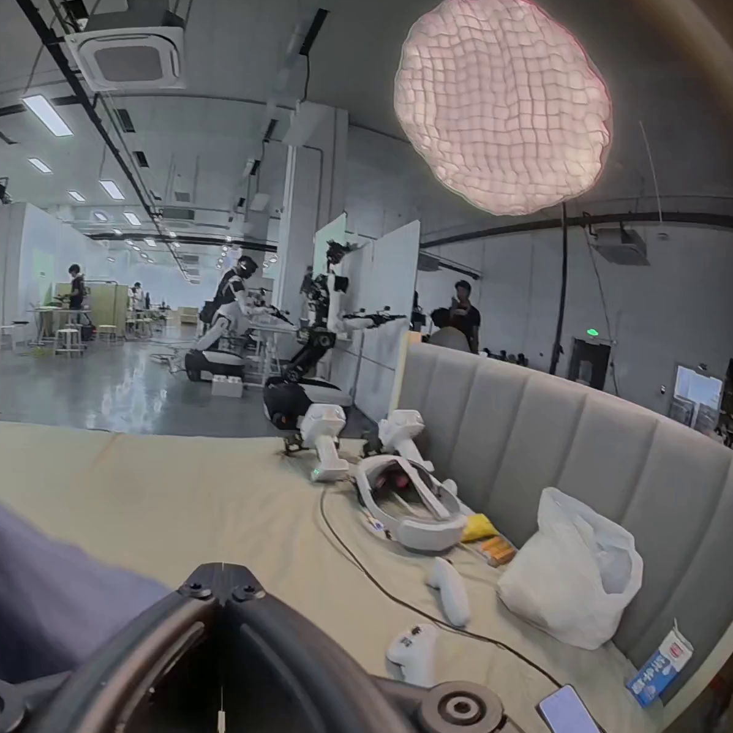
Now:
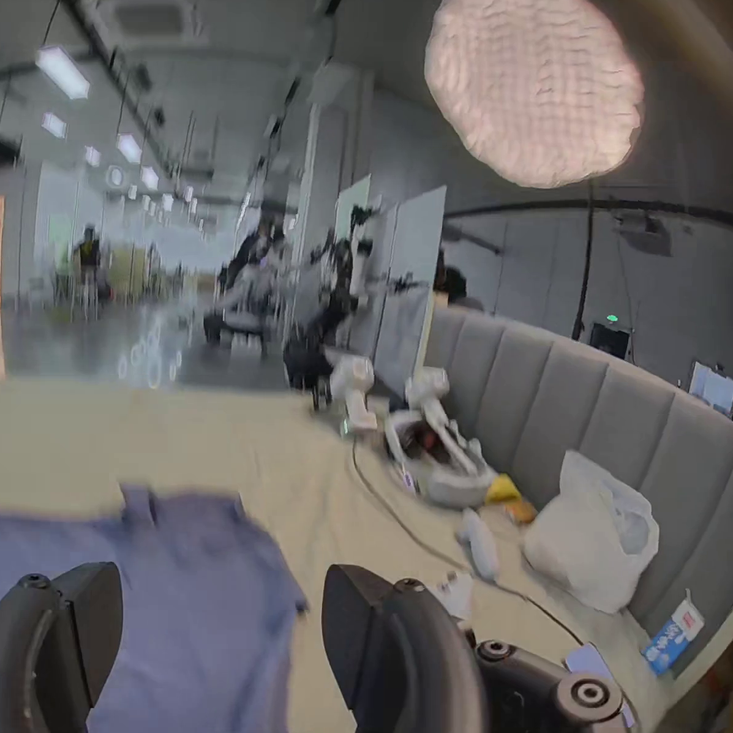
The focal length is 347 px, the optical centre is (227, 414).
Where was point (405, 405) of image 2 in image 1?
[379, 446]
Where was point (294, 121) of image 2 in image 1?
[272, 160]
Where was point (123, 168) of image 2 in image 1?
[106, 208]
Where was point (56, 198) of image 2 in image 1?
[40, 235]
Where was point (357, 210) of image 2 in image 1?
[334, 247]
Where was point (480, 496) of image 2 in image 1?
[453, 538]
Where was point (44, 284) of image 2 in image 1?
[28, 320]
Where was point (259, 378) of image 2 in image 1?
[241, 413]
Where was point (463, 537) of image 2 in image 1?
[433, 584]
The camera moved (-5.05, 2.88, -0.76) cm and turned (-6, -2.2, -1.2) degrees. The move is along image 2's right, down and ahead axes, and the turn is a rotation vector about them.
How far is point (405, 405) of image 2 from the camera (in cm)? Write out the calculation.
Same point in image 1: (379, 446)
Lens distortion: too large to triangulate
Estimated depth ≈ 94.2 cm
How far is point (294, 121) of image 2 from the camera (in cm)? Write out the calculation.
Same point in image 1: (272, 160)
Lens distortion: too large to triangulate
Estimated depth ≈ 509.5 cm
